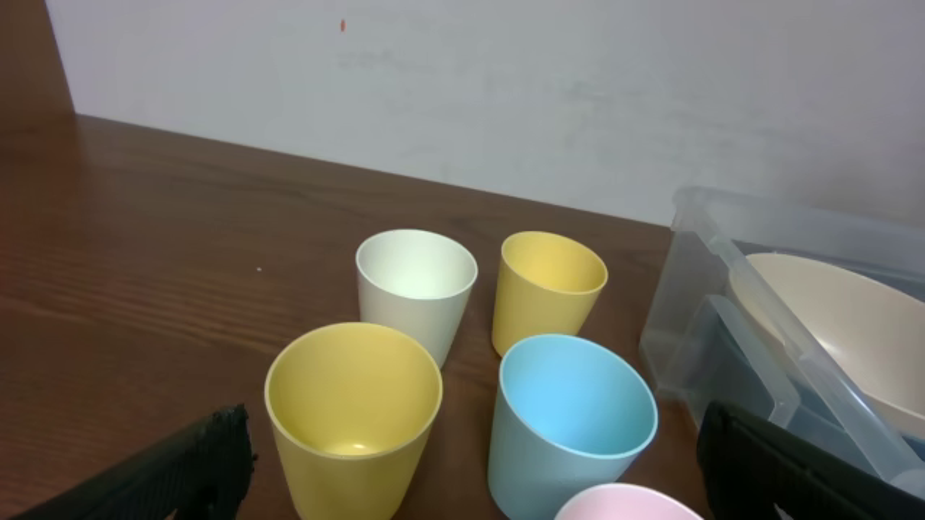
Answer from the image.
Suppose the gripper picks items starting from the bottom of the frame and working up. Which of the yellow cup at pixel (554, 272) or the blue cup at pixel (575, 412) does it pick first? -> The blue cup.
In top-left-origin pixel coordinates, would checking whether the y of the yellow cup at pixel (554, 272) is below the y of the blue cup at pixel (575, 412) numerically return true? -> Yes.
